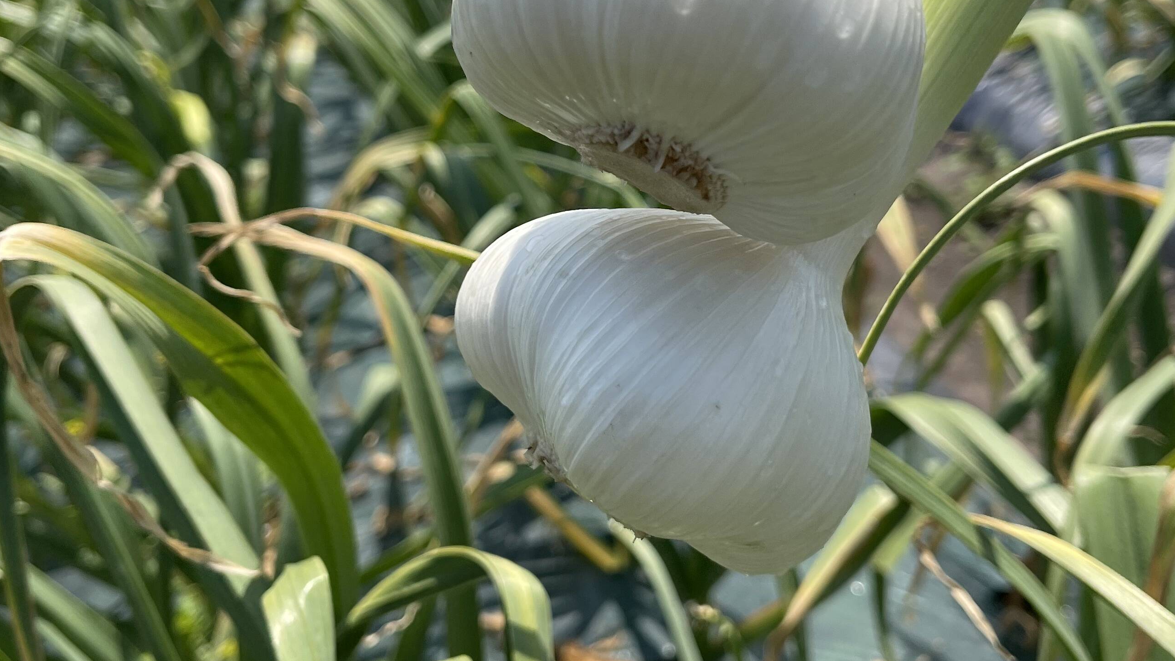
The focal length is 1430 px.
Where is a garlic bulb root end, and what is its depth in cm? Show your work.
Position in the image: (654, 165)
Edge pixels: (571, 131), (728, 195)
Size in pixels = sqrt((728 - 571)**2 + (195 - 131)**2) = 170 px
True size ~ 2.2 cm
Depth = focal length * true size / size in pixels = 1430 * 2.2 / 170 = 18.5 cm
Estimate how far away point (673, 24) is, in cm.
16.3
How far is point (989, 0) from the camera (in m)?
0.174
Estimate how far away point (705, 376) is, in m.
0.177
